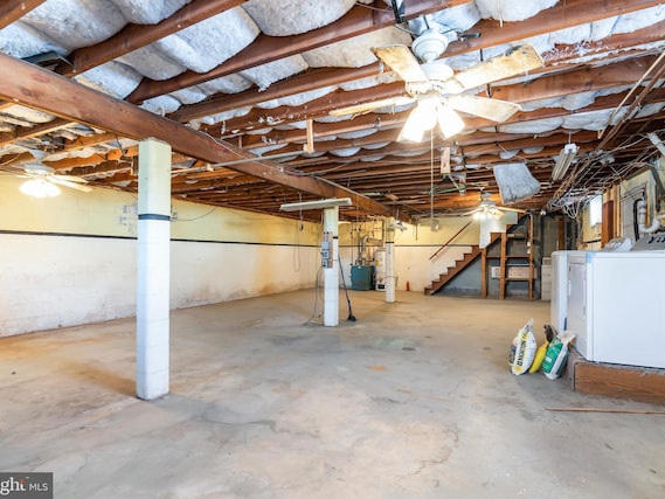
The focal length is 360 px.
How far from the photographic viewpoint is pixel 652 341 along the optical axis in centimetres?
281

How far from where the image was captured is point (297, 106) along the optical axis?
2.84 meters

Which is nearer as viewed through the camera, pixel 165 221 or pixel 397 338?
pixel 165 221

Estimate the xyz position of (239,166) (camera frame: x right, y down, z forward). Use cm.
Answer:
(-101, -90, 392)

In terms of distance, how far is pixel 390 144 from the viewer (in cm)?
383

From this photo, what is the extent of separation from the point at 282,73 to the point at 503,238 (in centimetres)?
859

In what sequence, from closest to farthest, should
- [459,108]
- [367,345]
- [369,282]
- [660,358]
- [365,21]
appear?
[365,21] < [459,108] < [660,358] < [367,345] < [369,282]

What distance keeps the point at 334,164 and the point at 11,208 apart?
4836 mm

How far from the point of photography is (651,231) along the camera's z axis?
363 cm

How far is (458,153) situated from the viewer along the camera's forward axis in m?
3.87

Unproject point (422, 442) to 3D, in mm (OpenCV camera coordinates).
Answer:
(577, 1231, 2251)

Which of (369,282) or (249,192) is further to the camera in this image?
(369,282)

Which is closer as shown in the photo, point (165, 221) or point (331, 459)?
point (331, 459)

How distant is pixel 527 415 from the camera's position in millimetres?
2605

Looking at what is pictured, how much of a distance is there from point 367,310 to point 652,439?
17.7 ft

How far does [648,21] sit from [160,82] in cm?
294

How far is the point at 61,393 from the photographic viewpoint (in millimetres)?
3161

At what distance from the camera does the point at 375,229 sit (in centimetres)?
1200

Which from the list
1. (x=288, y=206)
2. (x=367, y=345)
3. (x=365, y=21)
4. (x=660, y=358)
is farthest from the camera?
(x=288, y=206)

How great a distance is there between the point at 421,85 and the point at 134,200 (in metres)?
6.88

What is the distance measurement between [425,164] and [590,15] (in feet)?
9.23

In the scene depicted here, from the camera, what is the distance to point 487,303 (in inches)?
331

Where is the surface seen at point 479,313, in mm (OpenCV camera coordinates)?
(2940, 1277, 6973)
